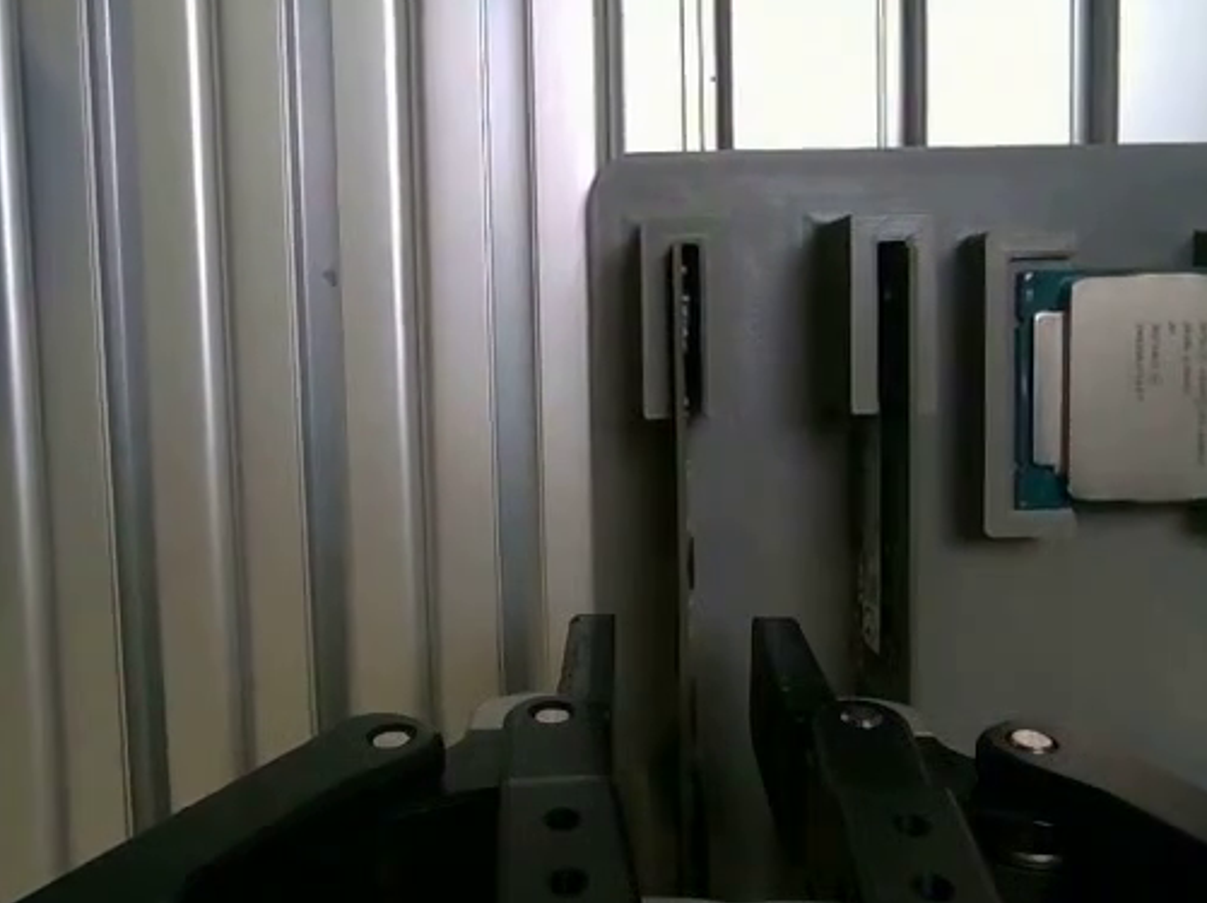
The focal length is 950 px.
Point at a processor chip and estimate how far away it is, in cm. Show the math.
Location: (1169, 350)
Edge pixels: (1166, 275), (1166, 499)
Apparent span = 499 − 275 = 224 px
Real span ≈ 4.2 cm
Distance = focal length × real span ÷ apparent span = 950 × 4.2 ÷ 224 = 17.8 cm
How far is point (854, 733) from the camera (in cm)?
10.4
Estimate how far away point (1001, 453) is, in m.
0.179
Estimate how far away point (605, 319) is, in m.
0.193
